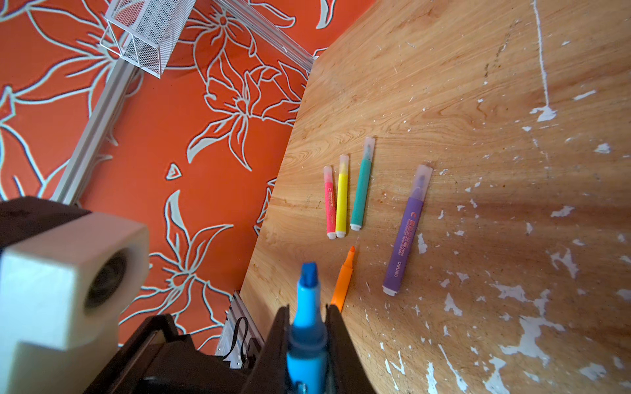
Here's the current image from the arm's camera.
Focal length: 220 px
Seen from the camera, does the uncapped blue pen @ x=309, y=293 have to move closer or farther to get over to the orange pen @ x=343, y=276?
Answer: farther
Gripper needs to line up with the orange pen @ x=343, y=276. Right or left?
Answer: right
